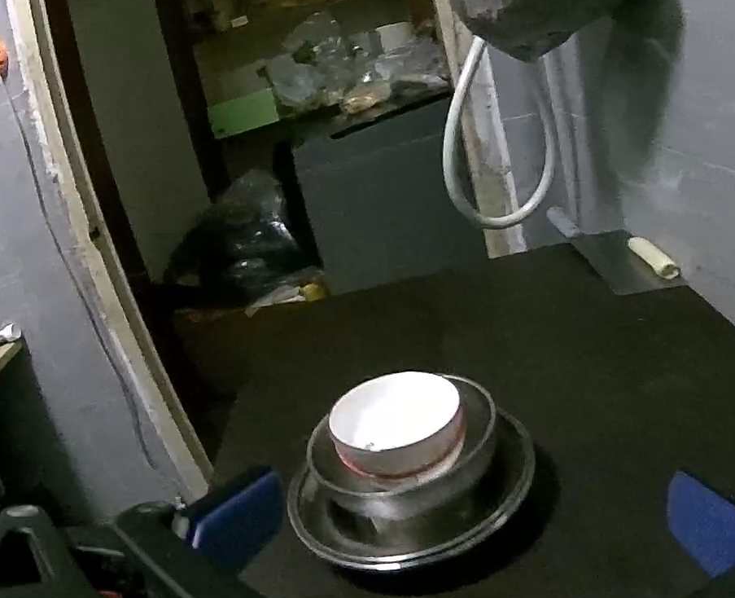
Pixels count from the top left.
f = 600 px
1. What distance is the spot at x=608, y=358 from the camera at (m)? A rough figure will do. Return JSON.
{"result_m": 0.49}
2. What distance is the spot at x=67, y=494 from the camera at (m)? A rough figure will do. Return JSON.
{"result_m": 1.22}
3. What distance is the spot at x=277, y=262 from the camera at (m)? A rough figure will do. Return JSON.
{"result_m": 1.96}
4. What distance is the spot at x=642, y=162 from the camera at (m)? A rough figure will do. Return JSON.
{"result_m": 0.62}
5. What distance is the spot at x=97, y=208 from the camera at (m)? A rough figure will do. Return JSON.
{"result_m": 1.06}
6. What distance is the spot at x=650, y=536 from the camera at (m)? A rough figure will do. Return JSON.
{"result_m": 0.31}
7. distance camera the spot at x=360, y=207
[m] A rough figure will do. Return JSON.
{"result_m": 1.40}
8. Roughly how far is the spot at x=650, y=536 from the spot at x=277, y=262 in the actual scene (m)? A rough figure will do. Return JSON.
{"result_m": 1.73}
